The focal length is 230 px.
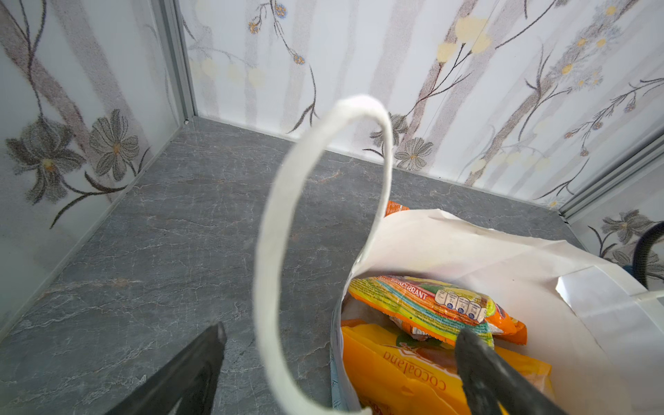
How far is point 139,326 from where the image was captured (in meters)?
0.283

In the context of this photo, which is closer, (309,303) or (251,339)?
(251,339)

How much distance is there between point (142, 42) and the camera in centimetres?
41.0

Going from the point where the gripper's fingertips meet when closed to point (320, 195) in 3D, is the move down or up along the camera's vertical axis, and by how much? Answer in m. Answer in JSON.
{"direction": "up", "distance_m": 0.070}

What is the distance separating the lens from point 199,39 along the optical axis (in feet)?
1.569

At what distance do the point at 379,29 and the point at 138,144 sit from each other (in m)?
0.523

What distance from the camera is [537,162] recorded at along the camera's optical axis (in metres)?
0.688

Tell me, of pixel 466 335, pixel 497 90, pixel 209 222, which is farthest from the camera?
pixel 497 90

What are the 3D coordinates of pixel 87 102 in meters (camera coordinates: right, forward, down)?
(-0.367, 0.336, -0.139)

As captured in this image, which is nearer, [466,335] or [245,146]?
[466,335]

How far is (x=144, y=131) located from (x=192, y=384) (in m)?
0.544

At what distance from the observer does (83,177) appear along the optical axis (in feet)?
1.149

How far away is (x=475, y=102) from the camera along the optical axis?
573 mm

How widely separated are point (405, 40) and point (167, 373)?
0.589 metres

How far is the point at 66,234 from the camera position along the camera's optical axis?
1.105 ft

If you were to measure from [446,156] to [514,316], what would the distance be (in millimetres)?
511

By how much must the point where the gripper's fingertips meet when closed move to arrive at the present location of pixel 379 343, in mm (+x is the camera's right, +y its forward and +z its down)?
(32, 86, 50)

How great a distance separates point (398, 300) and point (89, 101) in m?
0.492

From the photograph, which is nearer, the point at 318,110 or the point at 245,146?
the point at 245,146

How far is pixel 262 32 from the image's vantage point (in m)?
0.474

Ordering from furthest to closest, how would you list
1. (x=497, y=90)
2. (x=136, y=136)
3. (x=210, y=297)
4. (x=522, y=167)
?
(x=522, y=167) → (x=497, y=90) → (x=136, y=136) → (x=210, y=297)

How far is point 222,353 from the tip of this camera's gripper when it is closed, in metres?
0.048

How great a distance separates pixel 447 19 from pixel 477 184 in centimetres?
45.9

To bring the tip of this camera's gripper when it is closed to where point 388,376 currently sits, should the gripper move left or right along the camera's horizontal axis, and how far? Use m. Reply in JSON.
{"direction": "right", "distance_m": 0.032}

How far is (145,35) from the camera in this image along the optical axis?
0.411 meters

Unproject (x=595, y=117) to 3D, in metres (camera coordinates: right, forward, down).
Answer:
(0.662, 0.598, -0.212)

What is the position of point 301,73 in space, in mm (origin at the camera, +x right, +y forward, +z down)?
(-87, 526, -281)
